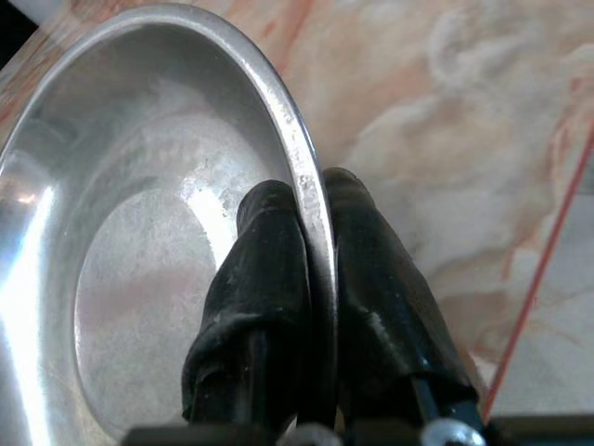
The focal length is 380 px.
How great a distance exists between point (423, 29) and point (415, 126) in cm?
5.6

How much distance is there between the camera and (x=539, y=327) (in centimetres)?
10.8

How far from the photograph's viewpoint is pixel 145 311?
13.2 centimetres

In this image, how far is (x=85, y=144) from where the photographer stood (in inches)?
6.36

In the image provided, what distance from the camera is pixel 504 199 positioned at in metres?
0.119

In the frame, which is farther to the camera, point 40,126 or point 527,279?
point 40,126

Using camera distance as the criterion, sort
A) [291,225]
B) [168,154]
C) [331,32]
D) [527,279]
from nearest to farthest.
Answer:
[291,225]
[527,279]
[168,154]
[331,32]

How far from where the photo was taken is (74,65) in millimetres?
144

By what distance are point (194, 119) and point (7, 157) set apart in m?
0.105

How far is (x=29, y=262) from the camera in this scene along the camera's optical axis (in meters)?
0.176

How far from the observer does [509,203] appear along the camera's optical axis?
0.118 metres

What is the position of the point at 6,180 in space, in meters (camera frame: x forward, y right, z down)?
(0.173, -0.135, -0.018)

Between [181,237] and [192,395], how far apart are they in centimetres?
7.6

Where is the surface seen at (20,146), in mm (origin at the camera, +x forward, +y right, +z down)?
(170, -127, -33)

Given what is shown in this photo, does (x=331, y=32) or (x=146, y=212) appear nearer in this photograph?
(x=146, y=212)

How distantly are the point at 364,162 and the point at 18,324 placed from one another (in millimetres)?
171

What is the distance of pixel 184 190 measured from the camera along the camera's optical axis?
137 millimetres

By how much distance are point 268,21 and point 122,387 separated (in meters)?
0.232

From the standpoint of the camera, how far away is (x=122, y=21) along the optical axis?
122 millimetres

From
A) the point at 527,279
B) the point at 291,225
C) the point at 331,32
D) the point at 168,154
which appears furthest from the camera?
the point at 331,32

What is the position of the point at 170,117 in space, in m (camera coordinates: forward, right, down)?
(0.140, -0.048, -0.038)

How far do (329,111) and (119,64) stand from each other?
0.091m

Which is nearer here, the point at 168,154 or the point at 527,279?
the point at 527,279
